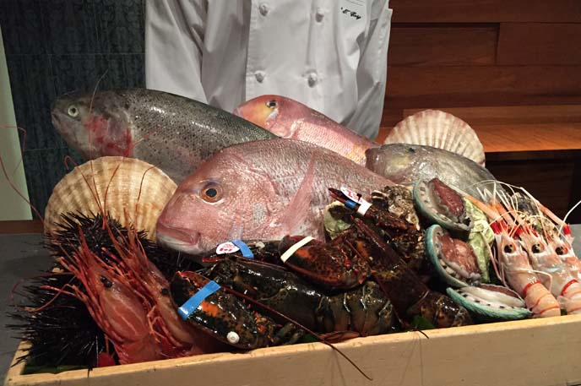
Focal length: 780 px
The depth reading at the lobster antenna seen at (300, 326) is 0.722 metres.
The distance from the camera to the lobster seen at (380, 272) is 0.764 metres.
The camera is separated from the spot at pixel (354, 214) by 0.791 metres.
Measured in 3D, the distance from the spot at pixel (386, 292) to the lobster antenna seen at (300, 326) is 0.096 metres.
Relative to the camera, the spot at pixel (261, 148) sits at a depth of 0.834 metres.
